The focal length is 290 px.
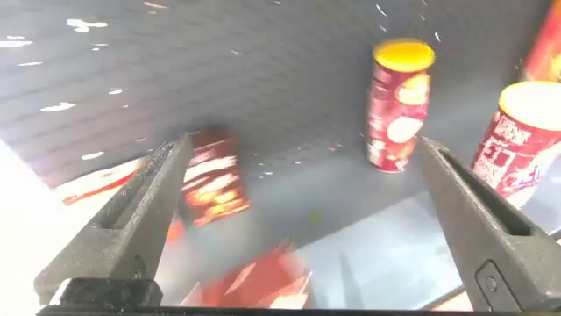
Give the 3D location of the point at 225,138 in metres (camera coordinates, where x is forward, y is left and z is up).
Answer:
(0.186, 0.035, 0.015)

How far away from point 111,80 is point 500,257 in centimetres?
23.6

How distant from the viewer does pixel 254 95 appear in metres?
0.212

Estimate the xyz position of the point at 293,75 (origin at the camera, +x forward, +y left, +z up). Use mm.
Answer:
(210, -10, 63)

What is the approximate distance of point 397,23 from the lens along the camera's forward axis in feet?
0.641

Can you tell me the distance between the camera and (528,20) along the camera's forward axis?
0.837 feet

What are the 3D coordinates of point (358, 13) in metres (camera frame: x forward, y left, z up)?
(0.186, -0.052, 0.097)

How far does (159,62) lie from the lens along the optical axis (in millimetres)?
205

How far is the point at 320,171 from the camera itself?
24.9 cm

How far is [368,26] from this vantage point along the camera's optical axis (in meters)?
0.194

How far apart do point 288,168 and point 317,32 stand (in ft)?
0.340

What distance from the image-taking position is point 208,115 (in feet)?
0.708

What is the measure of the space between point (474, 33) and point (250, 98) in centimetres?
19.8

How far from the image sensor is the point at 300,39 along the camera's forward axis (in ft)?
0.645

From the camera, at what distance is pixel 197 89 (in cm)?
20.9

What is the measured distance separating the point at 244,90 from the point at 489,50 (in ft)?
0.747

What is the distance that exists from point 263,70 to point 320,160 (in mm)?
88
